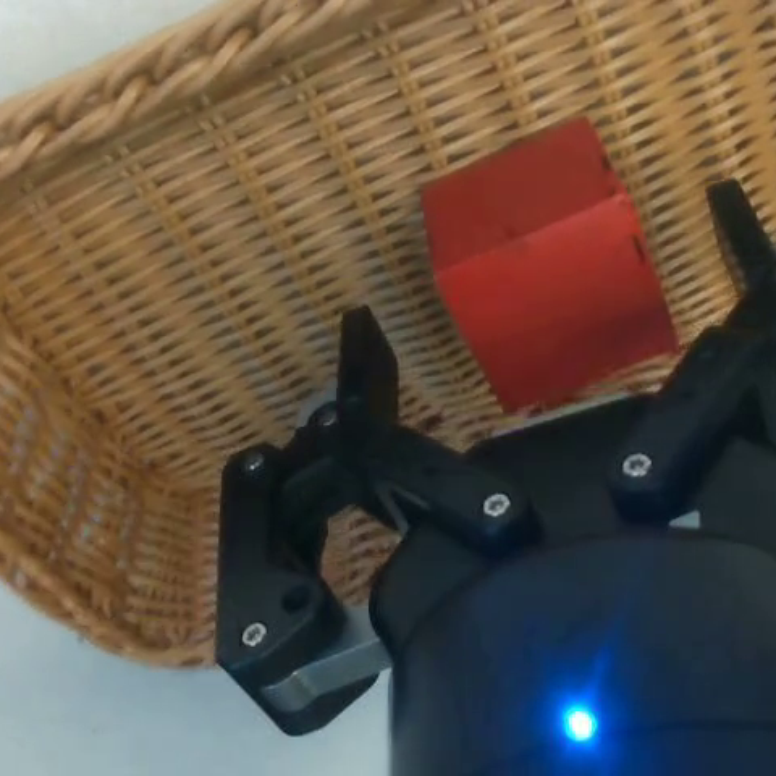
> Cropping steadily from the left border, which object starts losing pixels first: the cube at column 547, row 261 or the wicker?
The wicker.
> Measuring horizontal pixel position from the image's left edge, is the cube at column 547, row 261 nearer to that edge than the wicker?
No.
